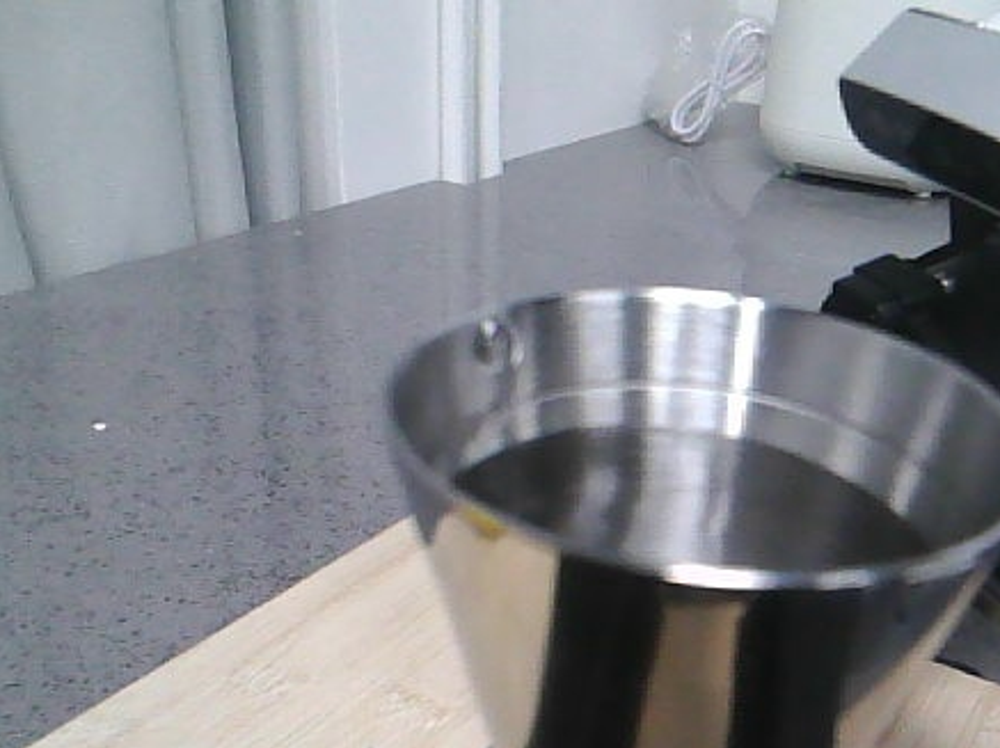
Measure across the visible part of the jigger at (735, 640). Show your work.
Real span: about 3.6 cm
Edge pixels: (484, 715), (991, 564)
Span in the image = sqrt((991 - 484)^2 + (715 - 564)^2) = 529 px
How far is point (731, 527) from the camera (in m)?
0.097
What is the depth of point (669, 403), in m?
0.100
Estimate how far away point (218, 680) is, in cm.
30.5
